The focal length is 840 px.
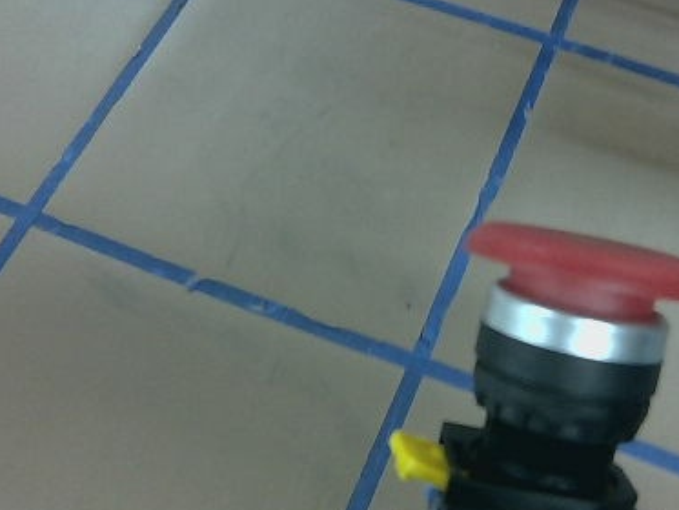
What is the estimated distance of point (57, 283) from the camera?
489mm

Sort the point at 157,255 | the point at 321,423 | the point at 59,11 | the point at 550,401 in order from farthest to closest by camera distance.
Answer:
the point at 59,11 > the point at 157,255 > the point at 321,423 > the point at 550,401

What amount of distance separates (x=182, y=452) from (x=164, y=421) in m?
0.02

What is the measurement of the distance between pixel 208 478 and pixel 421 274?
0.16m

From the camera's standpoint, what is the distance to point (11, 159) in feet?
1.75

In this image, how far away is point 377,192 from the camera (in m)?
0.51

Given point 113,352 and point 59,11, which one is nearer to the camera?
point 113,352

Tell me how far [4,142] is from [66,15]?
0.11 m

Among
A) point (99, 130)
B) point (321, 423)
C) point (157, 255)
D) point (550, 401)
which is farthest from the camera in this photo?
point (99, 130)

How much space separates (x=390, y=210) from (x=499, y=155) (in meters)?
0.08

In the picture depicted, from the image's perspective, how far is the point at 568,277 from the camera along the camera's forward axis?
12.3 cm

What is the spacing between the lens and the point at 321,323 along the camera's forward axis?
18.41 inches

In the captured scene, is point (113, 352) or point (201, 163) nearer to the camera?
point (113, 352)

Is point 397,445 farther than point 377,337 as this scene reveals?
No

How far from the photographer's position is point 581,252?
4.96 inches

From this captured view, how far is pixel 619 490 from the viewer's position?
130mm

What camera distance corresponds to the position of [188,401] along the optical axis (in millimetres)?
451

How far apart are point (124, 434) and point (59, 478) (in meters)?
0.04

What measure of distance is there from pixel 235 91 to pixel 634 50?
0.871 ft

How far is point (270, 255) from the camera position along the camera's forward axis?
1.607ft

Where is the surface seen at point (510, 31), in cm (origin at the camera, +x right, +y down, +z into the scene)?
(11.6, -15.2, 56.3)

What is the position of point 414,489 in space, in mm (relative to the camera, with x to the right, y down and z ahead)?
(37, 117, 420)

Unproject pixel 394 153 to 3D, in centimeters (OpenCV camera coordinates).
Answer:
(3.4, -6.2, 51.9)
